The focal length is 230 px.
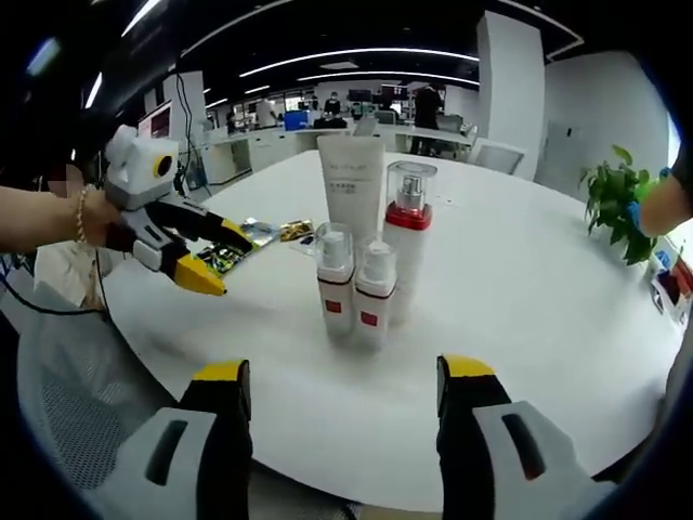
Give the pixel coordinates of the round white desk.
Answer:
(563, 314)

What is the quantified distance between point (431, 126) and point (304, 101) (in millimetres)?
3434

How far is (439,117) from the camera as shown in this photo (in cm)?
307.3

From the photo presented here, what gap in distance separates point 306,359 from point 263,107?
5078 millimetres

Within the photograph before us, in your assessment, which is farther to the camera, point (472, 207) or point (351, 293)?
point (472, 207)

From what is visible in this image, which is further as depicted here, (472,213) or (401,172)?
(472,213)

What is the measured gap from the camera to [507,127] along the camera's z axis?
1.79 m

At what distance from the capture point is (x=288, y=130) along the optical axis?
99.78 inches

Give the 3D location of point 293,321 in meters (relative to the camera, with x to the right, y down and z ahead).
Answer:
(-0.059, 0.071, 0.260)

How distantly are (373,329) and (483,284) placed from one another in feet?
0.67

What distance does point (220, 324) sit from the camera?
0.25 meters

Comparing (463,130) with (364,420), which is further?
(463,130)

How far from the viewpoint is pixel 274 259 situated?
36.0 cm

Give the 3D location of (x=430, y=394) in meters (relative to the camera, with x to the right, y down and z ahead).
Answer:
(0.082, 0.127, 0.178)

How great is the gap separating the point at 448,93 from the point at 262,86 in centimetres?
472.2

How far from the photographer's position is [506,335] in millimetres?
218

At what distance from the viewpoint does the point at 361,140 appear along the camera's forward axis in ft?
0.57

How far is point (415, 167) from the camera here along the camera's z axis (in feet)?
0.56
